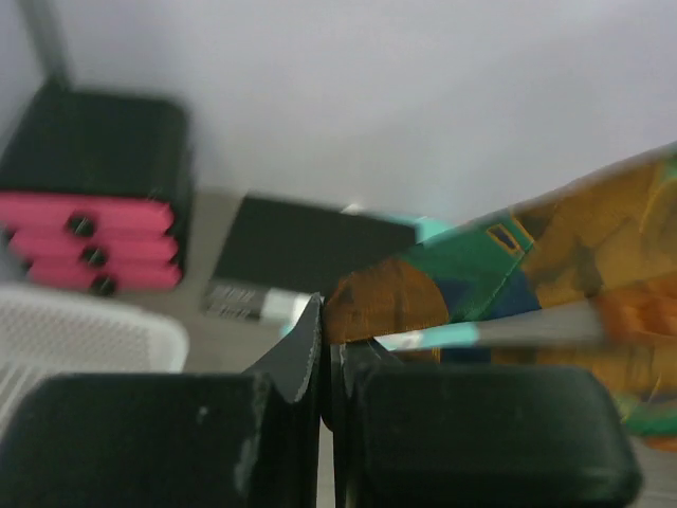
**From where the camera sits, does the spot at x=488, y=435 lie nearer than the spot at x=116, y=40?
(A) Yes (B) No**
A

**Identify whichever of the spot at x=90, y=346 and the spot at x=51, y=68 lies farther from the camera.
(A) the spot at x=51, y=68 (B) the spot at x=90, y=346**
A

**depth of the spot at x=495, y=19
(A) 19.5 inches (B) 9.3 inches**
A

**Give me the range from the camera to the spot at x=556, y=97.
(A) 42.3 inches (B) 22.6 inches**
B

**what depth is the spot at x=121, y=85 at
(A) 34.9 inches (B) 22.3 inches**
B

